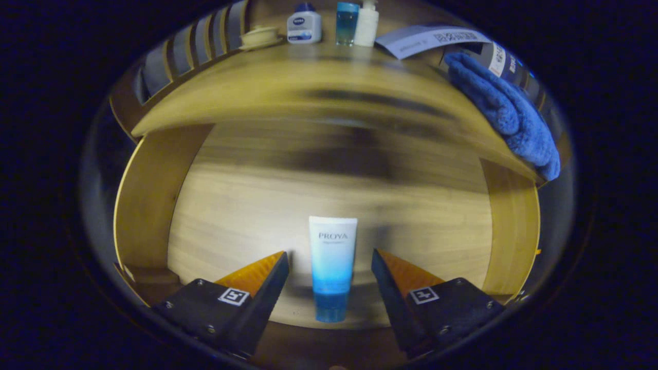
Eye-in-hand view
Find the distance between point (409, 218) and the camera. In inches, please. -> Somewhere near 7 in.
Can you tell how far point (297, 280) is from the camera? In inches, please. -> Somewhere near 6 in.
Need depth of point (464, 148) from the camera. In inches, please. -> 9 in or so.
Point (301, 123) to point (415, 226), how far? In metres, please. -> It's about 0.22 m.
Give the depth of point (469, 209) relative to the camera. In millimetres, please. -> 184 mm, roughly.
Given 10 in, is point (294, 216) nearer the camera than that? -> yes
